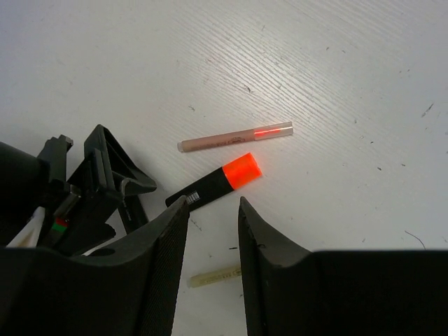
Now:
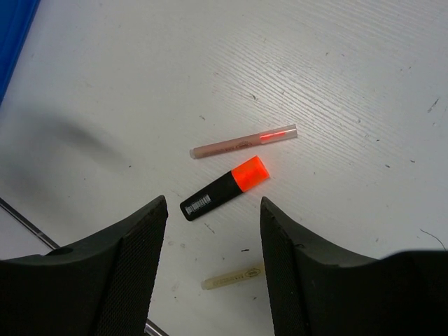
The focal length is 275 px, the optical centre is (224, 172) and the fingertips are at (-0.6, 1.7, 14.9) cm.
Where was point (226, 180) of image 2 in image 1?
[216, 176]
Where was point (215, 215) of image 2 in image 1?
[203, 212]
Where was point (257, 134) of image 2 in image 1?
[252, 129]
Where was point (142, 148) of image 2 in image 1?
[124, 138]
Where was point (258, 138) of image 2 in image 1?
[252, 134]
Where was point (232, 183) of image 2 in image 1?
[222, 180]
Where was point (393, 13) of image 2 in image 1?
[396, 11]
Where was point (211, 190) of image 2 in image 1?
[200, 187]
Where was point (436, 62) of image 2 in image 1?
[434, 67]
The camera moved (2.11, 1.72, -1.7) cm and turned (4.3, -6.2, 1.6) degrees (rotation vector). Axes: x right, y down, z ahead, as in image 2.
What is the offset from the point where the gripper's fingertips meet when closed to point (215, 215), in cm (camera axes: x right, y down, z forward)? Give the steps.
Match in image 1: (203, 212)
Lens distortion: small
With the camera's turn undone = (203, 212) rotated by (-4.3, 6.2, -1.6) degrees = (234, 233)
Parallax in x = 234 - 215 = 19 px
Pixels from centre = 234 - 224 = 10 px
Depth = (focal length × move right - pixels from centre × move ahead) / parallax = (275 × 2.11 - 10 × (-1.7)) / 19 = (580.25 - (-17)) / 19 = 597.25 / 19 = 31.4 cm
Right of the camera = (x - centre x) × depth / focal length = (215 - 224) × 31.4 / 275 = -1.0 cm
Down from the camera = (y - centre y) × depth / focal length = (215 - 172) × 31.4 / 275 = 4.9 cm
Offset = (right, down, depth) - fingertips = (-1.0, 4.9, 31.4) - (-0.6, 1.7, 14.9) = (-0.4, 3.2, 16.5) cm
Between the fingers? no
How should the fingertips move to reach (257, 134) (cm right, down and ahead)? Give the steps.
Match in image 1: (252, 129)
Lens distortion: small
With the camera's turn undone = (252, 129) rotated by (-4.3, 6.2, -1.6) degrees = (281, 148)
Parallax in x = 281 - 257 = 24 px
Pixels from centre = 281 - 224 = 57 px
Depth = (focal length × move right - pixels from centre × move ahead) / parallax = (275 × 2.11 - 57 × (-1.7)) / 24 = (580.25 - (-96.9)) / 24 = 677.15 / 24 = 28.2 cm
Right of the camera = (x - centre x) × depth / focal length = (257 - 224) × 28.2 / 275 = 3.4 cm
Down from the camera = (y - centre y) × depth / focal length = (134 - 172) × 28.2 / 275 = -3.9 cm
Offset = (right, down, depth) - fingertips = (3.4, -3.9, 28.2) - (-0.6, 1.7, 14.9) = (4.0, -5.6, 13.3) cm
Between the fingers? no
